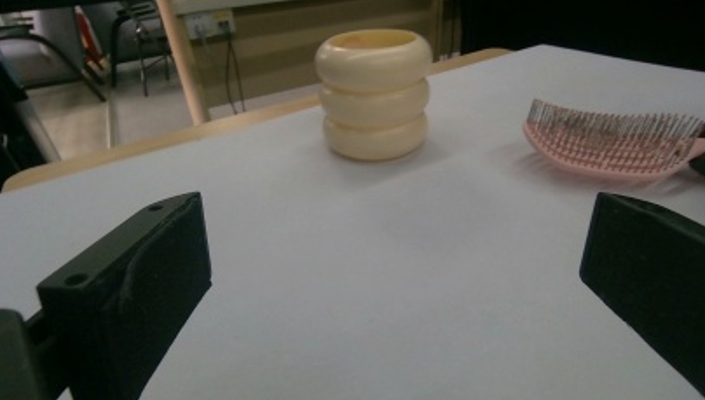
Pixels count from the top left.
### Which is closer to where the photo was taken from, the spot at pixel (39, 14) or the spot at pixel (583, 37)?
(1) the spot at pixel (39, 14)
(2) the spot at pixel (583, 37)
2

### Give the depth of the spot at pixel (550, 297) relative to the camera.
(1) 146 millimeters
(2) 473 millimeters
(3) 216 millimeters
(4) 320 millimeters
3

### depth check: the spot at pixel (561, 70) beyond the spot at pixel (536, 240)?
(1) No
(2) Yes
2

